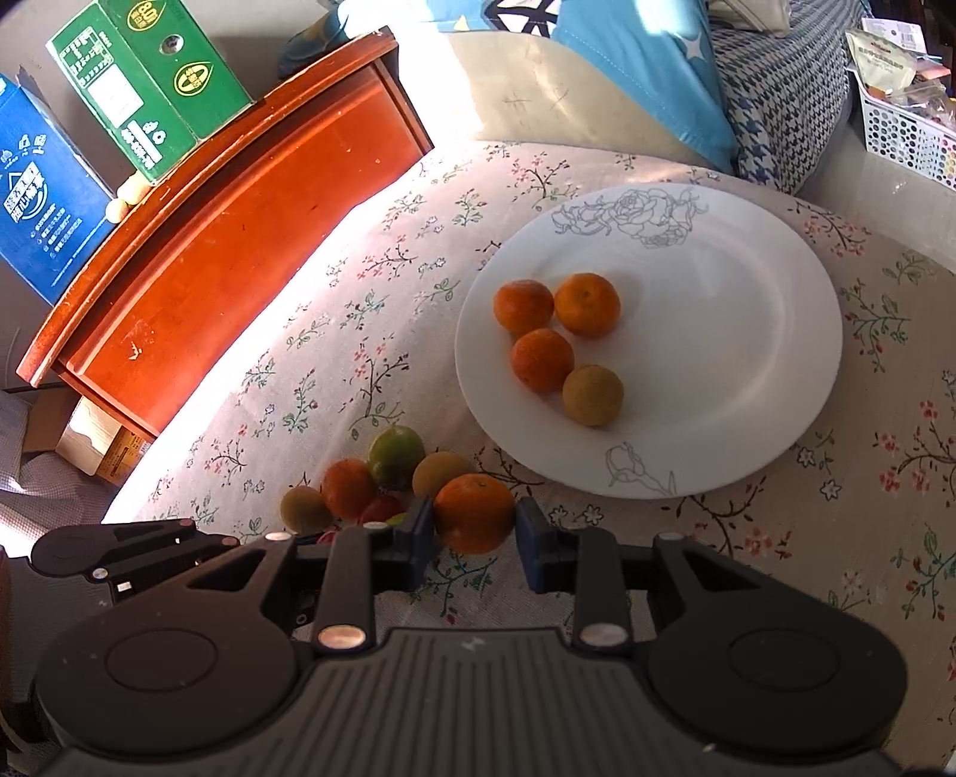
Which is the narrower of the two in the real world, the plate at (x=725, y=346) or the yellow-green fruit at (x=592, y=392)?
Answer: the yellow-green fruit
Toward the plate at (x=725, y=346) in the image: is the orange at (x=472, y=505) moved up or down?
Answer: up
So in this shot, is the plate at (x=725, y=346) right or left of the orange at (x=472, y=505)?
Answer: right
